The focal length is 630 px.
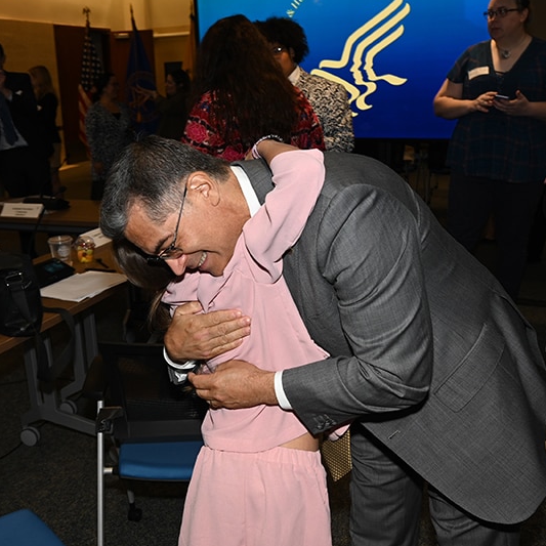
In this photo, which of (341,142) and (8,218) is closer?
(341,142)

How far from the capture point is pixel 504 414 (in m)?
1.12

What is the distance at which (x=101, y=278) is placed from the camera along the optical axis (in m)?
2.46

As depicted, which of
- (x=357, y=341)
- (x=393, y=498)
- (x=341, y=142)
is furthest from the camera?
(x=341, y=142)

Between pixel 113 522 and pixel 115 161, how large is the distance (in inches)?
61.6

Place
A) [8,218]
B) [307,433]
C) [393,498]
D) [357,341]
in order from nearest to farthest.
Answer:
1. [357,341]
2. [307,433]
3. [393,498]
4. [8,218]

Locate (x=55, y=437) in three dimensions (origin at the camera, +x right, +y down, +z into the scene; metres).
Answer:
(-0.92, 0.70, 2.67)

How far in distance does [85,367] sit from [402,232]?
234 centimetres

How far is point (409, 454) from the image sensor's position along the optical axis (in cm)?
115

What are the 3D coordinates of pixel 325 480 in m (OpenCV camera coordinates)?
(0.09, 0.37, 1.13)

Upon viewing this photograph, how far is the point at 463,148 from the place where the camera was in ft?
10.2

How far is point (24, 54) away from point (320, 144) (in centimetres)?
891

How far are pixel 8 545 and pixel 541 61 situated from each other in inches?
113

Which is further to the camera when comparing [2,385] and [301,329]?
[2,385]

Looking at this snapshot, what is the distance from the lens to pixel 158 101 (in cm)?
635

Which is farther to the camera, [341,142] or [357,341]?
[341,142]

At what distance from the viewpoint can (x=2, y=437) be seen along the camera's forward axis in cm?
269

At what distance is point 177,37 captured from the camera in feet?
39.2

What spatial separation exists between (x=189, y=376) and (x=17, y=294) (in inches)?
39.8

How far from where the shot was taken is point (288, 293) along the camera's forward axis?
1041mm

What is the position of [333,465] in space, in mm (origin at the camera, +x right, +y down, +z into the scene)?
(127, 407, 1340)

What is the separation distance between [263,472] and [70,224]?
2.68m

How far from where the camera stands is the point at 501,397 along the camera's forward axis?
3.67 feet
